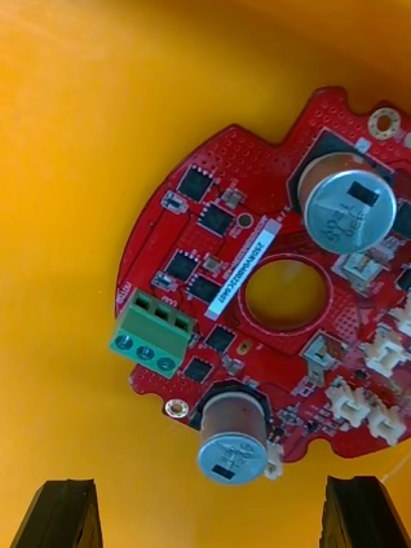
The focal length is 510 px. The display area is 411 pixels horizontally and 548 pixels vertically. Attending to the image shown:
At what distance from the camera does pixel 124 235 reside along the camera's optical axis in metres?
0.113

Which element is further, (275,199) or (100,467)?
(100,467)

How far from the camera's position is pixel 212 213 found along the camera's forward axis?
107 millimetres

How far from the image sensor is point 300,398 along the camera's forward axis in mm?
128

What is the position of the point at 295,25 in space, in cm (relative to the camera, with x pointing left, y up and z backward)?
(-1.7, 4.6, -9.2)

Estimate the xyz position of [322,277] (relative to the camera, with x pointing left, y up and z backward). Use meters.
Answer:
(-0.027, -0.001, -0.115)

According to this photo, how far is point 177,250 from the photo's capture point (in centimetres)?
11.2

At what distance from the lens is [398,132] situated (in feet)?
0.322

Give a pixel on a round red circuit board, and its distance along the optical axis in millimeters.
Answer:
(319, 300), 119 millimeters

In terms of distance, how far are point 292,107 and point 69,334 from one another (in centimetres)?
7.5

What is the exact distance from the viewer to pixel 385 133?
0.324 feet

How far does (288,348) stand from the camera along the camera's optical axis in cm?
12.2

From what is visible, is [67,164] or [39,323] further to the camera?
[39,323]

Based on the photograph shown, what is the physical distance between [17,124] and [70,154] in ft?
0.037

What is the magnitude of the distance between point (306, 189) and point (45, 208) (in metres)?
0.055

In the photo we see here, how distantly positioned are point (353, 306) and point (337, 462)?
67mm

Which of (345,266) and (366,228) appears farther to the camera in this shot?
(345,266)

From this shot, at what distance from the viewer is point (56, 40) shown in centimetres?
9.1
